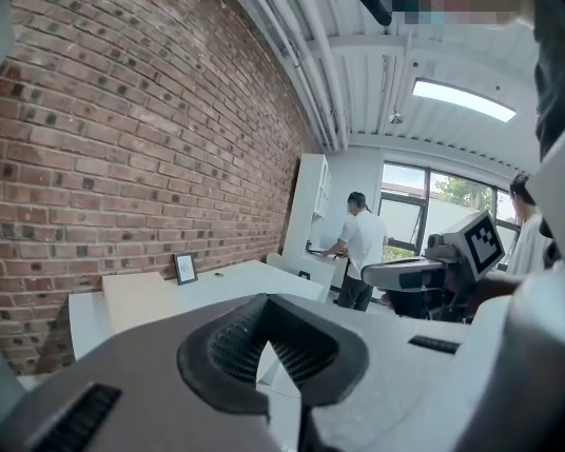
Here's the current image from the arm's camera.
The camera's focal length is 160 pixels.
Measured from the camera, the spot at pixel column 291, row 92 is one hundred thirty-two centimetres away.
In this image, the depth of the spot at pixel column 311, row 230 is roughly two hundred thirty-seven centimetres.
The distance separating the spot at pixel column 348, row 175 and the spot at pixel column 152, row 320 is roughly three hundred twenty centimetres.
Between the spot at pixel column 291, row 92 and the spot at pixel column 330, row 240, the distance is two hundred forty centimetres.
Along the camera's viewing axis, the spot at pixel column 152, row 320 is thirty-two centimetres out.
